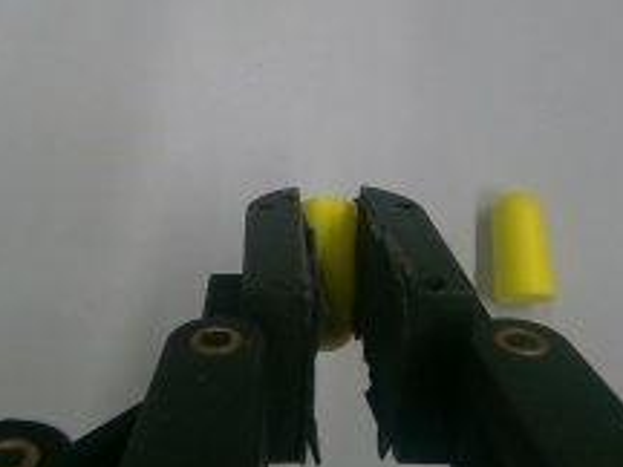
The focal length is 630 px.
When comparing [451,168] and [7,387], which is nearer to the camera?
[7,387]

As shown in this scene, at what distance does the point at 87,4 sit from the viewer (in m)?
0.153

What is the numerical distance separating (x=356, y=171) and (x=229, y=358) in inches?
3.58

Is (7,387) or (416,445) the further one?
(7,387)

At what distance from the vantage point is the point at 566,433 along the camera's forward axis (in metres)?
0.058

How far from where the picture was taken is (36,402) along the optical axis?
0.427ft

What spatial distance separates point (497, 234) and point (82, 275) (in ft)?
0.307

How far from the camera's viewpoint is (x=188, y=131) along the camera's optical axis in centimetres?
14.8

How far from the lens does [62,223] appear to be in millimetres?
139

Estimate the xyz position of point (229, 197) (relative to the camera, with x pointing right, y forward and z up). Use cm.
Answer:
(-1.9, 14.5, 0.8)

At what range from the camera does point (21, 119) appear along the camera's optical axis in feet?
0.471

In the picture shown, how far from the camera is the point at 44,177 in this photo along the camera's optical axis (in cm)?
14.1

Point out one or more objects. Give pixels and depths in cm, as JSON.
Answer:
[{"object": "small yellow cylinder", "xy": [327, 249], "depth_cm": 9.5}]

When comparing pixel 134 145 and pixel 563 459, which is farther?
pixel 134 145

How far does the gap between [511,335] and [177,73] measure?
0.108m

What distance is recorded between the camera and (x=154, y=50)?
15.2cm

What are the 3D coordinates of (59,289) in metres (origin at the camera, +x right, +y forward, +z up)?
(-0.056, 0.136, -0.012)
